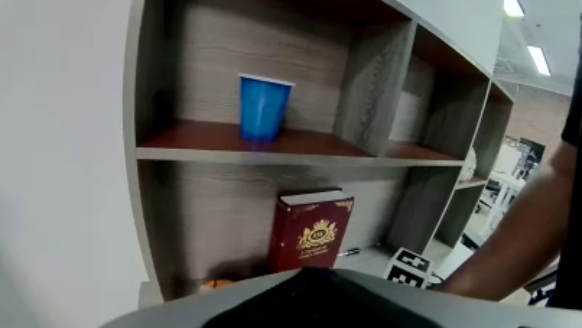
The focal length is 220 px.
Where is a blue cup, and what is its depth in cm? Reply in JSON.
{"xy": [262, 107], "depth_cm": 24.8}
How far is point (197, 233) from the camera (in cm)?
37.6
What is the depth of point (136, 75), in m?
0.151
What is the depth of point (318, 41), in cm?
34.4
